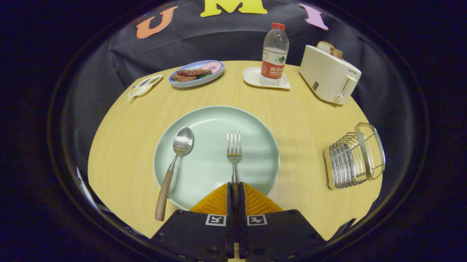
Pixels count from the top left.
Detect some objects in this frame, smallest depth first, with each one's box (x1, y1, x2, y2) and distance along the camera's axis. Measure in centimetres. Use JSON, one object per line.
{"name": "light green plate", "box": [154, 106, 280, 210], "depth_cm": 18.0}
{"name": "spoon with wooden handle", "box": [155, 127, 193, 221], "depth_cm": 19.8}
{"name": "white square plate", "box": [243, 67, 291, 90], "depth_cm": 35.0}
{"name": "blue oval plate", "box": [168, 60, 225, 88], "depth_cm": 39.8}

